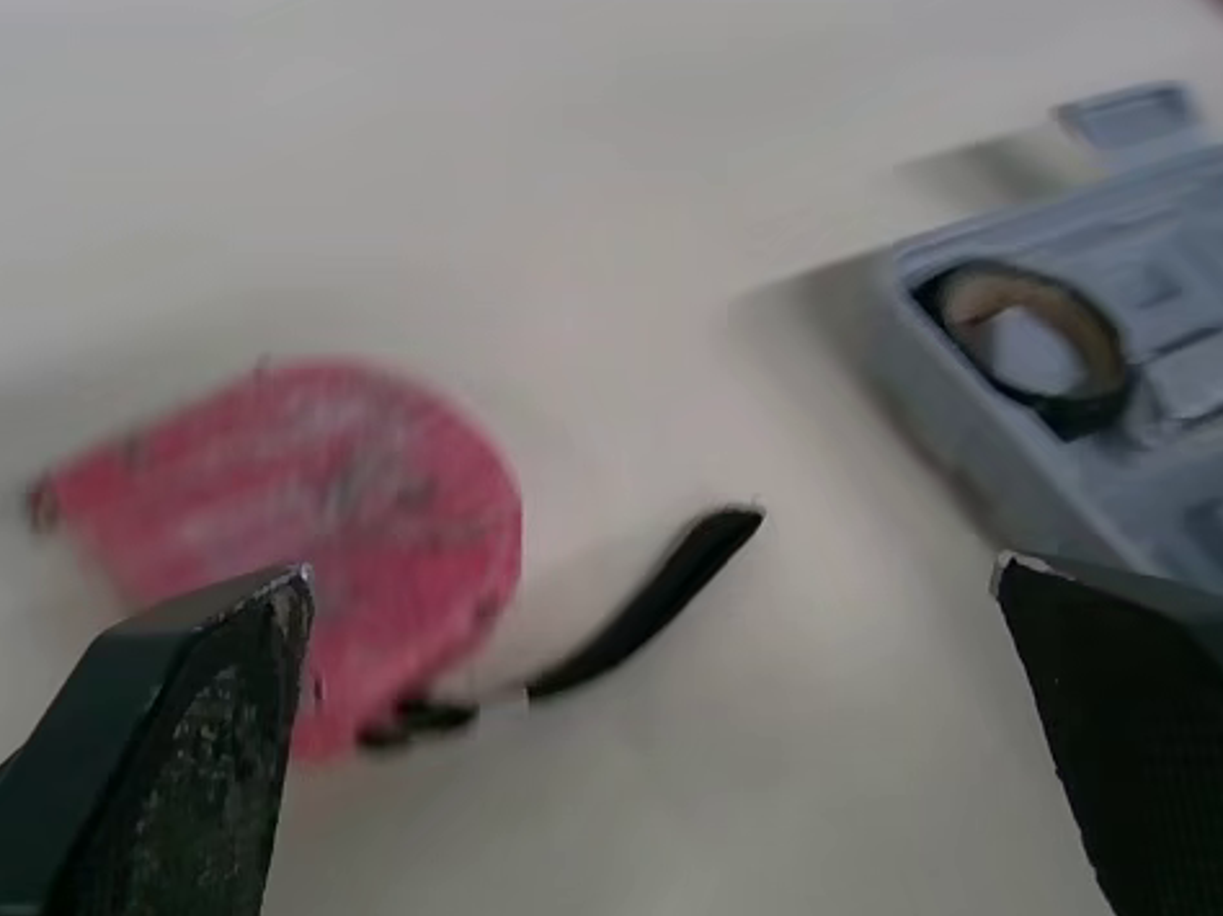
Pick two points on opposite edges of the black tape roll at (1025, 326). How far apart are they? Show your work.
True size ≈ 4.2 cm
Edge pixels: (962, 263), (1115, 416)
Size in pixels = √((1115 - 962)² + (416 - 263)²) = 216 px
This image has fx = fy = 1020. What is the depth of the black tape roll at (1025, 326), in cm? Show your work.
Distance = focal length × true size / size in pixels = 1020 × 4.2 / 216 = 19.8 cm
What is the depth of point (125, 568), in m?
0.144
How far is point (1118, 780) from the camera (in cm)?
8.2
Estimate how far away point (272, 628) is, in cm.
9.2
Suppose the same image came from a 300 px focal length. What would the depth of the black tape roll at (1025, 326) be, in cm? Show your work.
Distance = focal length × true size / size in pixels = 300 × 4.2 / 216 = 5.8 cm
